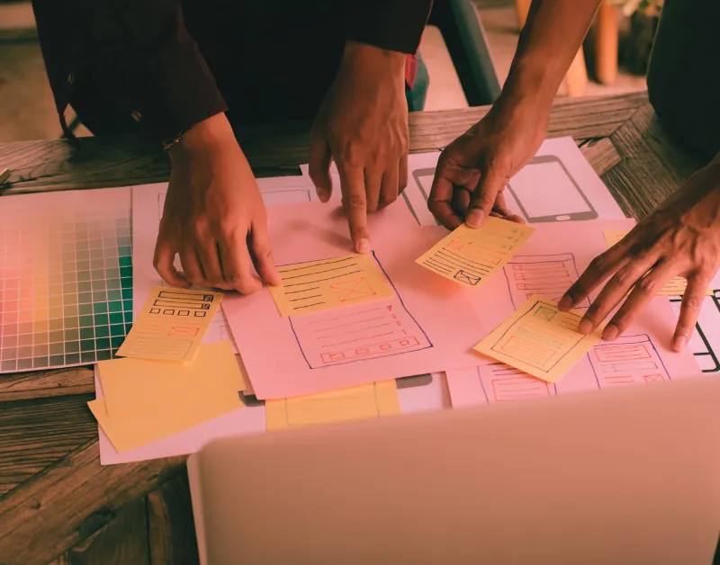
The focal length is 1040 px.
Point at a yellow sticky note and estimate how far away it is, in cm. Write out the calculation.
Position in the image: (156, 422)
Endpoints: (103, 429), (242, 406)
Span in pixels = sqrt((242 - 103)^2 + (429 - 406)^2) = 141 px
Physical span: about 10.8 cm
Distance from the camera = focal length * physical span / span in pixels = 1040 * 10.8 / 141 = 79.7 cm
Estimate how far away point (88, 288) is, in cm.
92.4
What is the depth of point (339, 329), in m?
0.876
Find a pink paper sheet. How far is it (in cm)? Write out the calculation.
Position in the image: (382, 322)
Endpoints: (229, 322), (466, 300)
Span in pixels = sqrt((466 - 229)^2 + (322 - 300)^2) = 238 px
Physical span: about 20.2 cm
Distance from the camera = focal length * physical span / span in pixels = 1040 * 20.2 / 238 = 88.3 cm
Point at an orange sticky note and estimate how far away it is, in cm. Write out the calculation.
Position in the image: (171, 382)
Endpoints: (103, 391), (241, 372)
Span in pixels = sqrt((241 - 103)^2 + (391 - 372)^2) = 139 px
Physical span: about 11.2 cm
Distance from the camera = focal length * physical span / span in pixels = 1040 * 11.2 / 139 = 83.8 cm
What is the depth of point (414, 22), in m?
1.026
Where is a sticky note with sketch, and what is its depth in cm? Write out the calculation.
Position in the image: (329, 284)
Endpoints: (270, 292), (384, 276)
Span in pixels = sqrt((384 - 270)^2 + (292 - 276)^2) = 115 px
Physical span: about 10.2 cm
Distance from the camera = focal length * physical span / span in pixels = 1040 * 10.2 / 115 = 92.2 cm
